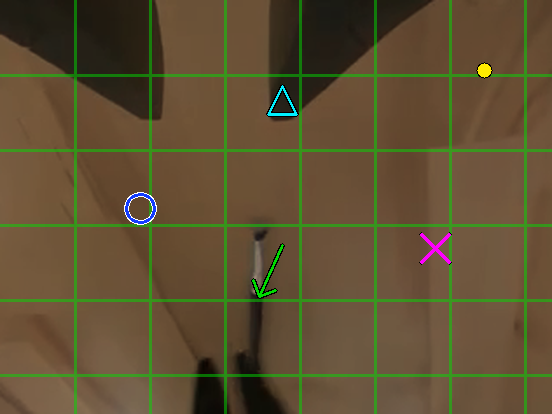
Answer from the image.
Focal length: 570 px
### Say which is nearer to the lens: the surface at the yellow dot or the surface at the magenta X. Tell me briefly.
The closer one is the surface at the yellow dot.

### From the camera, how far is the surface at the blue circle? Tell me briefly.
Roughly 25.5 cm.

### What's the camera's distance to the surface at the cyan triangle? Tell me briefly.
The depth is 9.3 cm.

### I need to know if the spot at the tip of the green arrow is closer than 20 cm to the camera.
no

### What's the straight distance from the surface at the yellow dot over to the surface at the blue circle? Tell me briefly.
That's roughly 15.4 cm.

